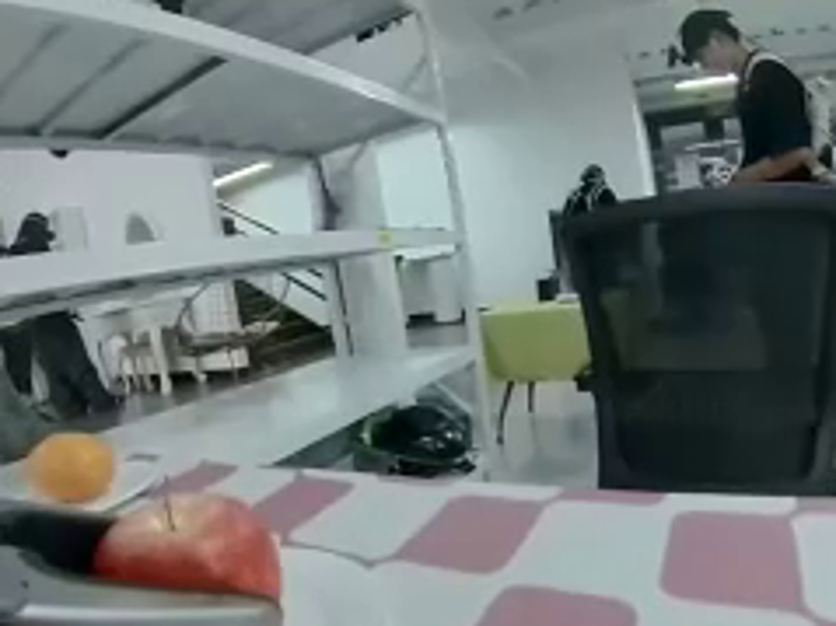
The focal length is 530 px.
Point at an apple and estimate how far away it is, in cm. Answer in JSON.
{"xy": [194, 540], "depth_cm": 19.0}
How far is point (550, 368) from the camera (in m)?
2.203
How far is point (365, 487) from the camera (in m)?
0.395
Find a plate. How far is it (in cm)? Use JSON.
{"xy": [334, 599], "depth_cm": 25.7}
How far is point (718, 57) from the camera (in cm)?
162.1
